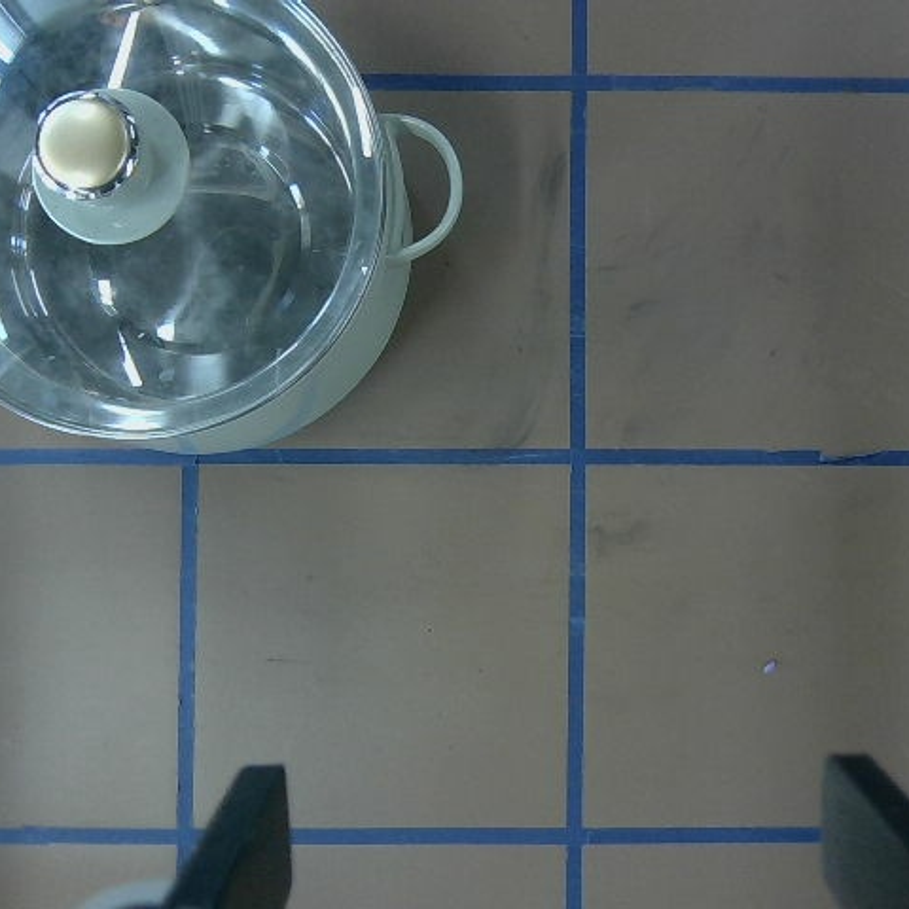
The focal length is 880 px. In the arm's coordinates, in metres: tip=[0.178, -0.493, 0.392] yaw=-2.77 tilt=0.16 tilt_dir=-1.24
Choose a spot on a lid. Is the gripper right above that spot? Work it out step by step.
Lid: pixel (131, 190)
Going straight down, the gripper lands at: (502, 587)
Error right in the picture ≈ -0.157 m
Error up in the picture ≈ 0.186 m
Picture right, in the arm's axes = (cos(yaw), sin(yaw)) = (cos(-2.77), sin(-2.77)) = (-0.932, -0.363)
Picture up, in the arm's axes = (-sin(yaw), cos(yaw)) = (0.363, -0.932)
Move = error right * picture right + error up * picture up = -0.157 * (-0.932, -0.363) + 0.186 * (0.363, -0.932) = (0.214, -0.116) m
Target = tip + move = (0.178, -0.493) + (0.214, -0.116) = (0.392, -0.609) m
Length of the move = sqrt(0.214^2 + (-0.116)^2) = 0.243 m
Lined up (within 0.02 m)? 0.243 >= 0.02, so no
